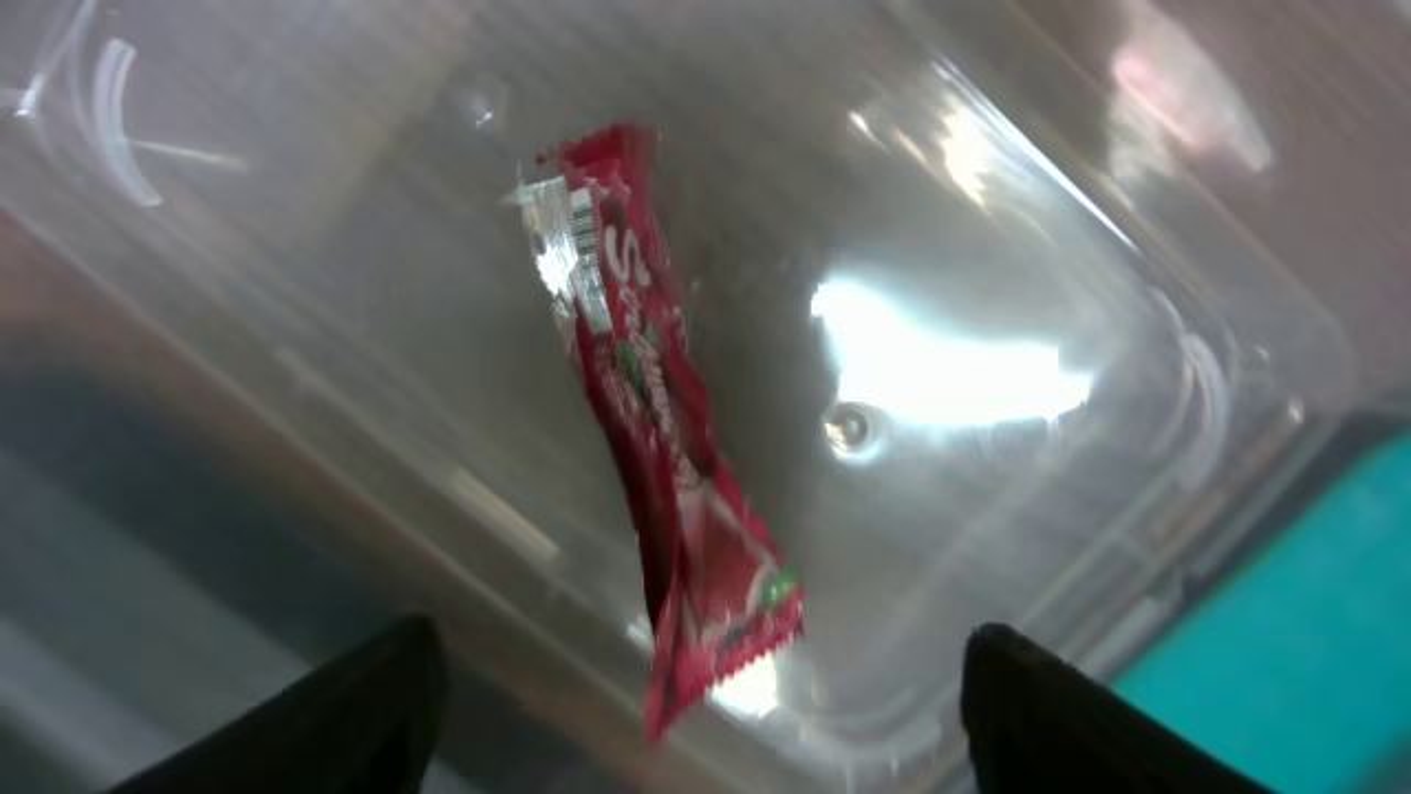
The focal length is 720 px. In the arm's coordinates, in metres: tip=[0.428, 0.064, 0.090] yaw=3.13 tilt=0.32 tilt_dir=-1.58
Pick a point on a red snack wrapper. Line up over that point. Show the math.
Red snack wrapper: at (662, 486)
Going straight down, the gripper lands at: (704, 523)
Gap right in the picture ≈ -0.008 m
Gap up in the picture ≈ 0.009 m
Picture right, in the arm's axes = (cos(yaw), sin(yaw)) = (cos(3.13), sin(3.13)) = (-1.000, 0.012)
Picture up, in the arm's axes = (-sin(yaw), cos(yaw)) = (-0.012, -1.000)
Move = gap right × picture right + gap up × picture up = -0.008 × (-1.000, 0.012) + 0.009 × (-0.012, -1.000) = (0.008, -0.009) m
Goal = tip + move = (0.428, 0.064) + (0.008, -0.009) = (0.436, 0.055) m
Distance to move = √(0.008² + (-0.009)²) = 0.012 m
Already lined up (within 0.02 m)? 0.012 < 0.02, so yes
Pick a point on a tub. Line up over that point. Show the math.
Tub: at (1149, 331)
Going straight down, the gripper lands at: (704, 523)
Gap right in the picture ≈ 0.112 m
Gap up in the picture ≈ 0.039 m
Picture right, in the arm's axes = (cos(yaw), sin(yaw)) = (cos(3.13), sin(3.13)) = (-1.000, 0.012)
Picture up, in the arm's axes = (-sin(yaw), cos(yaw)) = (-0.012, -1.000)
Move = gap right × picture right + gap up × picture up = 0.112 × (-1.000, 0.012) + 0.039 × (-0.012, -1.000) = (-0.112, -0.038) m
Goal = tip + move = (0.428, 0.064) + (-0.112, -0.038) = (0.316, 0.026) m
Distance to move = √((-0.112)² + (-0.038)²) = 0.118 m
Already lined up (within 0.02 m)? 0.118 ≥ 0.02, so no
